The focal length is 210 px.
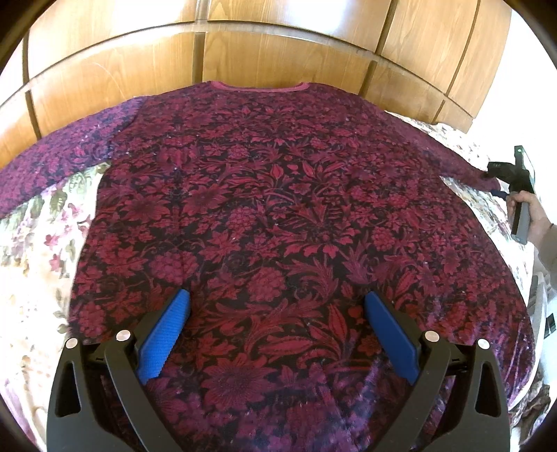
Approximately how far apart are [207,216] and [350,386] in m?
0.123

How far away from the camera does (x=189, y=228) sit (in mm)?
120

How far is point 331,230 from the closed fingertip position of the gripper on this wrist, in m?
0.050

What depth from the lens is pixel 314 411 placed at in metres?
0.070

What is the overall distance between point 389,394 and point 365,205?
0.131 meters

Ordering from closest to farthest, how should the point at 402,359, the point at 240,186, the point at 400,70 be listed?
1. the point at 402,359
2. the point at 240,186
3. the point at 400,70

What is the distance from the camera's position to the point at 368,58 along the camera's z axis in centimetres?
38.4

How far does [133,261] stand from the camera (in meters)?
0.101

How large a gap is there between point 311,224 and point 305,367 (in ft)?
0.285

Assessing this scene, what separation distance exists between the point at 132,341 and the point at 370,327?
11.2 centimetres

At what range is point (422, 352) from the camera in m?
0.061

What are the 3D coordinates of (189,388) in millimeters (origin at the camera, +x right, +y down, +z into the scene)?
(-39, 67, 69)

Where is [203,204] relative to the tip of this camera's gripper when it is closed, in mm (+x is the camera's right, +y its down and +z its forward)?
(-49, -53, 3)

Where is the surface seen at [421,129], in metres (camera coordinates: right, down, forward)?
(0.388, -0.285, 0.448)

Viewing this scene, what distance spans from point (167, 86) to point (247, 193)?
361 millimetres

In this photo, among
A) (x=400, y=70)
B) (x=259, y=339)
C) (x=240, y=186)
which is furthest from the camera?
(x=400, y=70)

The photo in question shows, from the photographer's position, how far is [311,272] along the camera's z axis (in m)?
0.117

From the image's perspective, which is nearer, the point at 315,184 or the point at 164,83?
the point at 315,184

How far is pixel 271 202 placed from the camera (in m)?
0.144

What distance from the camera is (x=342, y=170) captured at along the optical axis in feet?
0.591

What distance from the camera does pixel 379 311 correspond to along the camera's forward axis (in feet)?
0.299

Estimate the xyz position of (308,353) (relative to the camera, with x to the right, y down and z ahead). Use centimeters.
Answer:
(1.3, 5.6, 8.9)

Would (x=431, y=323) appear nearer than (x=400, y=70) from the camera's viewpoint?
Yes

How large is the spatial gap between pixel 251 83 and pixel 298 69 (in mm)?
111

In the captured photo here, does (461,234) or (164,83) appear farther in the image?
(164,83)

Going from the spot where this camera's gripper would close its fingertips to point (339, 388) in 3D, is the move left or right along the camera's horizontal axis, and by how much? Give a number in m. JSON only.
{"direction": "right", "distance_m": 0.028}

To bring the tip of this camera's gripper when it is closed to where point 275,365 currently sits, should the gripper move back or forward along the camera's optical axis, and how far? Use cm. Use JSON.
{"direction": "back", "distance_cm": 4.8}
